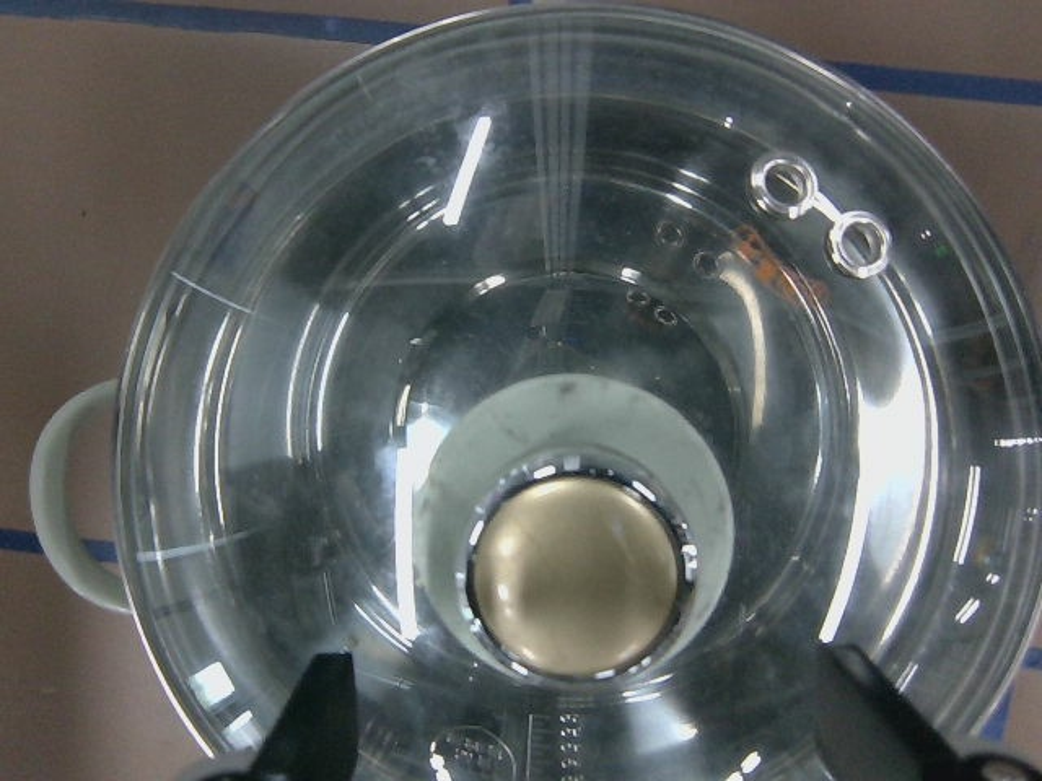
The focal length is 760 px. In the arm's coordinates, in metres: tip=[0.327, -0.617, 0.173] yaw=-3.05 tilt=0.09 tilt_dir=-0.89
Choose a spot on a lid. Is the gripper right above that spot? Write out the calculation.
Lid: pixel (324, 324)
Where the gripper would land: (580, 662)
Offset right in the picture ≈ -0.082 m
Offset up in the picture ≈ 0.078 m
Picture right, in the arm's axes = (cos(yaw), sin(yaw)) = (cos(-3.05), sin(-3.05)) = (-0.996, -0.091)
Picture up, in the arm's axes = (-sin(yaw), cos(yaw)) = (0.091, -0.996)
Move = offset right · picture right + offset up · picture up = -0.082 · (-0.996, -0.091) + 0.078 · (0.091, -0.996) = (0.089, -0.070) m
Goal = tip + move = (0.327, -0.617) + (0.089, -0.070) = (0.416, -0.687) m
Length of the move = √(0.089² + (-0.070)²) = 0.113 m
Lined up (within 0.02 m)? 0.113 ≥ 0.02, so no
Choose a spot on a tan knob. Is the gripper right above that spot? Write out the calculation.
Tan knob: pixel (578, 578)
Where the gripper would land: (580, 662)
Offset right in the picture ≈ 0.000 m
Offset up in the picture ≈ 0.025 m
Picture right, in the arm's axes = (cos(yaw), sin(yaw)) = (cos(-3.05), sin(-3.05)) = (-0.996, -0.091)
Picture up, in the arm's axes = (-sin(yaw), cos(yaw)) = (0.091, -0.996)
Move = offset right · picture right + offset up · picture up = 0.000 · (-0.996, -0.091) + 0.025 · (0.091, -0.996) = (0.002, -0.025) m
Goal = tip + move = (0.327, -0.617) + (0.002, -0.025) = (0.329, -0.642) m
Length of the move = √(0.002² + (-0.025)²) = 0.025 m
Lined up (within 0.02 m)? 0.025 ≥ 0.02, so no
